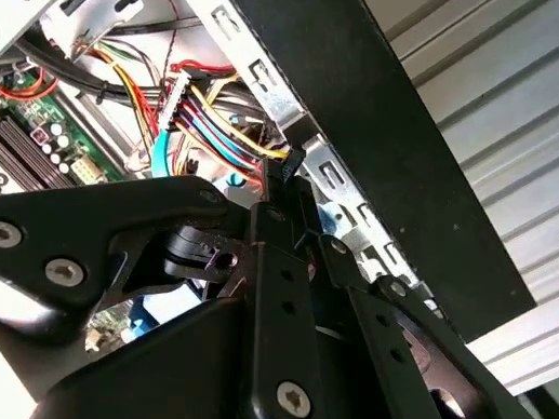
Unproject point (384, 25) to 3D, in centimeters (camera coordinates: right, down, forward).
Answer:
(7.5, -13.2, 31.4)

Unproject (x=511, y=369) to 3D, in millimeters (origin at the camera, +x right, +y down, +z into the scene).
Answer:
(232, 161, 435)

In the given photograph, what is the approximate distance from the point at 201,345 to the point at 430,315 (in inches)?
2.81

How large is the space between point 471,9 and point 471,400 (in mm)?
297

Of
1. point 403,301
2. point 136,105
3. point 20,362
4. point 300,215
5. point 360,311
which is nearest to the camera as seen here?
point 20,362

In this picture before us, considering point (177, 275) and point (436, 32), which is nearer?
point (177, 275)

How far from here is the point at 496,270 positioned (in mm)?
187

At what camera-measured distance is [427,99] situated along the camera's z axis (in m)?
0.335

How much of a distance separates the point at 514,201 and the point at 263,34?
11.97 inches

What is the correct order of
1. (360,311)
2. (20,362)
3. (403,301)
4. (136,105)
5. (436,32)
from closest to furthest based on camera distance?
(20,362)
(360,311)
(403,301)
(136,105)
(436,32)

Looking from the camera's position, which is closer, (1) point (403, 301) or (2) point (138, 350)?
(2) point (138, 350)

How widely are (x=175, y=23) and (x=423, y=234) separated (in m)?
0.228

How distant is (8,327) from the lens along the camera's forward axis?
6.4 cm

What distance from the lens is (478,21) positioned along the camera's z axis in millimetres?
315

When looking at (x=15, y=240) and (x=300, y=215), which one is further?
(x=300, y=215)

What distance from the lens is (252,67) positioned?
0.157 metres

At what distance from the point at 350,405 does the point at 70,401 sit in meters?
0.048

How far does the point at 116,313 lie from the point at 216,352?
346mm

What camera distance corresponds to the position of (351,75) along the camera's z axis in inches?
6.08

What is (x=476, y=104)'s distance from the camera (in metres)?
0.337

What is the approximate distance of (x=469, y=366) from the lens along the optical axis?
0.103 meters

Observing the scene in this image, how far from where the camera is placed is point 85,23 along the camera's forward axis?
25.0cm

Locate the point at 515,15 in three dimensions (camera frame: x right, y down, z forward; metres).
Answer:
(0.166, -0.137, 0.314)
